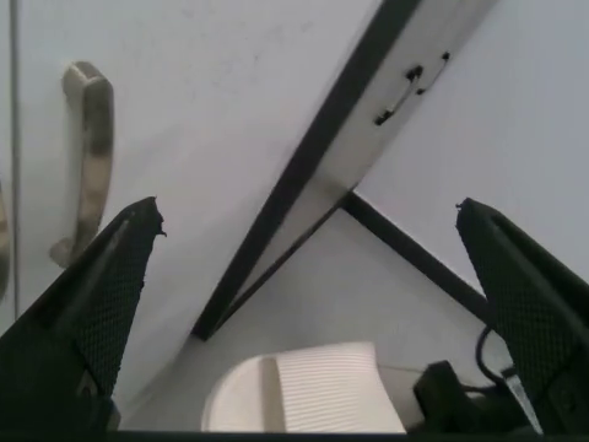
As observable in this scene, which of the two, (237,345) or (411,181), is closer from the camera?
(237,345)

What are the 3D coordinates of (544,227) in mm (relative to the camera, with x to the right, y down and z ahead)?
(730, 20, 1198)

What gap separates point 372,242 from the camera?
144.8 cm

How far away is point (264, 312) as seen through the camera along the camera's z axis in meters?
1.028

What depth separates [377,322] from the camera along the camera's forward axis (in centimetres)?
122.3

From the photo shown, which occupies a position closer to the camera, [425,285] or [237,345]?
[237,345]

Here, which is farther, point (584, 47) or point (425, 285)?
point (425, 285)

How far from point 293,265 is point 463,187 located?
1.882ft

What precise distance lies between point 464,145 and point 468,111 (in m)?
0.100

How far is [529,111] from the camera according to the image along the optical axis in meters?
1.089

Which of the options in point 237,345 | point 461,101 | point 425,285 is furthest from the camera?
point 425,285

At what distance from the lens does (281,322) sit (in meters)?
1.039

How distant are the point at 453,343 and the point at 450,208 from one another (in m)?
0.456

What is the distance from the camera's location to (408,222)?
1.375 metres

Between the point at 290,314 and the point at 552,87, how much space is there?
897 millimetres

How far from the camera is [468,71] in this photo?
1.108 metres

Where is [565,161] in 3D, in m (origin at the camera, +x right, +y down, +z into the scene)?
(0.728, -0.161, 1.104)

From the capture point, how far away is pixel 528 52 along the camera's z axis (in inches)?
40.74

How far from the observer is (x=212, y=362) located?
2.867ft

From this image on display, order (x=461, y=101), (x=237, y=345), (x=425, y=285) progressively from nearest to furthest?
(x=237, y=345)
(x=461, y=101)
(x=425, y=285)

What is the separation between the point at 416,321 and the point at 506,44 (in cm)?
83.9

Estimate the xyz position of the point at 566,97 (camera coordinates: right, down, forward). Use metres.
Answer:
(0.690, -0.314, 1.043)

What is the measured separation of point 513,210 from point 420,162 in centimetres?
30.3
